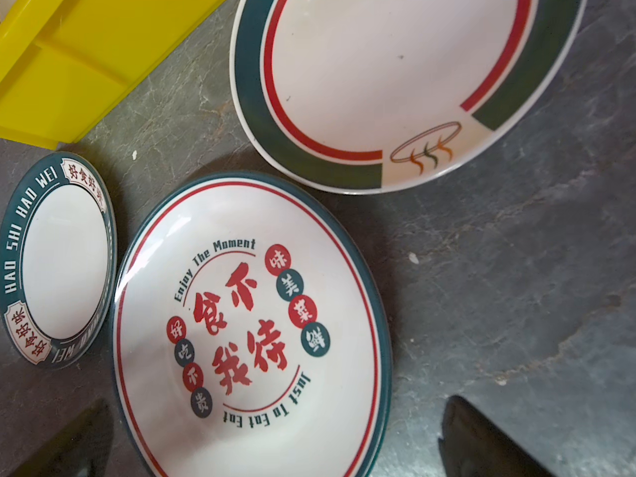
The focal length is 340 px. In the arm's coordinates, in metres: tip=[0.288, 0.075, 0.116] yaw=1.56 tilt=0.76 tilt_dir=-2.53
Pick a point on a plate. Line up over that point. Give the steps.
Plate: pixel (403, 42)
Where the gripper would land: (357, 359)
Gap right in the image ≈ 0.027 m
Gap up in the image ≈ 0.156 m
Image right, in the arm's axes = (cos(yaw), sin(yaw)) = (cos(1.56), sin(1.56)) = (0.011, 1.000)
Image up, in the arm's axes = (-sin(yaw), cos(yaw)) = (-1.000, 0.011)
Move = gap right × image right + gap up × image up = 0.027 × (0.011, 1.000) + 0.156 × (-1.000, 0.011) = (-0.156, 0.029) m
Goal = tip + move = (0.288, 0.075) + (-0.156, 0.029) = (0.132, 0.104) m
Length of the move = √((-0.156)² + 0.029²) = 0.159 m
Lined up before moving (within 0.02 m)? 0.159 ≥ 0.02, so no
